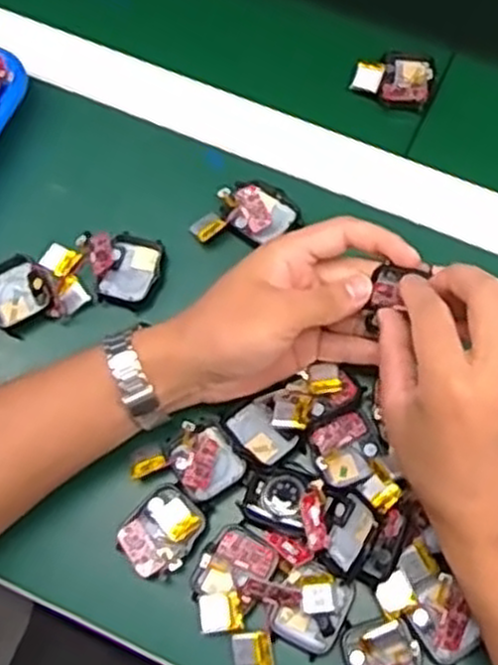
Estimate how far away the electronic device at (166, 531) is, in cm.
44.2
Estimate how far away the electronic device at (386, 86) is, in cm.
54.4
